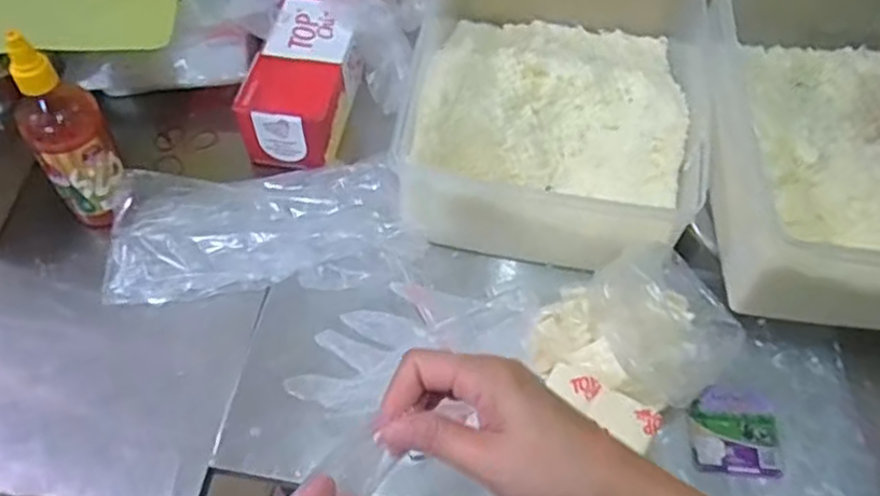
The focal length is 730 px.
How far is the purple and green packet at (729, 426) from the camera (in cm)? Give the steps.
Edges: (688, 431), (777, 431)
Actual size: about 7.8 cm
Apparent size = 777 - 688 = 89 px
Depth = focal length * actual size / apparent size = 730 * 7.8 / 89 = 64.0 cm
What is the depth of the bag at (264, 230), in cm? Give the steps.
Edges: (106, 260), (426, 246)
Actual size: about 31.6 cm
Apparent size = sqrt((426 - 106)^2 + (260 - 246)^2) = 320 px
Depth = focal length * actual size / apparent size = 730 * 31.6 / 320 = 72.1 cm
